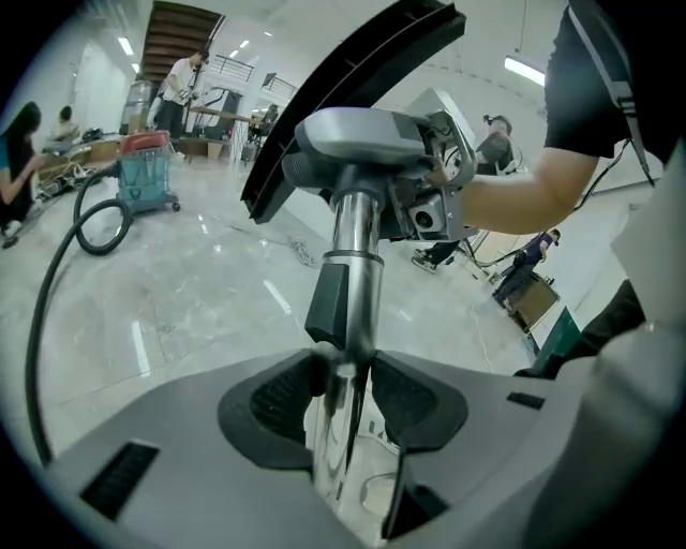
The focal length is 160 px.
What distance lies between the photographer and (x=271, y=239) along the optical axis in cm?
79.8

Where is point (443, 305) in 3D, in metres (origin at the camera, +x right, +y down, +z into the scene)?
(0.732, 0.233, 1.044)

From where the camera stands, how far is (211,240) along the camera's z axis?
60.1cm

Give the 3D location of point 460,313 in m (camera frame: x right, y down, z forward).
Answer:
(0.912, 0.315, 1.063)

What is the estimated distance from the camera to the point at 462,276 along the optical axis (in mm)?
2093

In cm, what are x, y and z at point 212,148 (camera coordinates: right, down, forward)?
(-198.0, -192.0, 173.9)

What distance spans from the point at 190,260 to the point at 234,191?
3.060 ft

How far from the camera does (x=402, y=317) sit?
2.436ft

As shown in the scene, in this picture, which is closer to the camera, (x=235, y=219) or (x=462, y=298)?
(x=235, y=219)

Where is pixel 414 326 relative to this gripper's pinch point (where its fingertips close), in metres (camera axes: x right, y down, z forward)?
(0.346, 0.208, 0.617)

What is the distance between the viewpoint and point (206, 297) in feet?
1.357

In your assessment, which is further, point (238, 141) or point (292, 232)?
point (238, 141)

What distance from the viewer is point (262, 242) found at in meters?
0.745

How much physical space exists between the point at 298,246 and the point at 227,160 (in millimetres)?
2637

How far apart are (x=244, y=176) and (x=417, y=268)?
210.6 centimetres

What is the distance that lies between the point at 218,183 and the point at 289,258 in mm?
1148

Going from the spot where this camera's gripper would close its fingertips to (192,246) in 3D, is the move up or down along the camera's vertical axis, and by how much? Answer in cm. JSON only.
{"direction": "up", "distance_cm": 16.3}

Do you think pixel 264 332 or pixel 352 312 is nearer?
pixel 352 312

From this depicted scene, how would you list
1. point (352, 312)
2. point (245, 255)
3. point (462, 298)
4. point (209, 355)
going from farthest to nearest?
point (462, 298) > point (245, 255) > point (209, 355) > point (352, 312)

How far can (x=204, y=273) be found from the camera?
467 millimetres

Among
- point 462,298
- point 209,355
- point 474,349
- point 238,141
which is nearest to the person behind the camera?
point 209,355

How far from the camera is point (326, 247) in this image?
98.7 cm

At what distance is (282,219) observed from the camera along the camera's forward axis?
1037mm

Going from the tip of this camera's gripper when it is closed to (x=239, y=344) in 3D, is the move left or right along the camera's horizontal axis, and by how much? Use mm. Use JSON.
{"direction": "left", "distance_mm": 275}

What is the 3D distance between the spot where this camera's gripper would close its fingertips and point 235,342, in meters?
0.405

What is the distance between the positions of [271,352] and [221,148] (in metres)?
3.132

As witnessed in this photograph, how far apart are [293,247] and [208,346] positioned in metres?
0.605
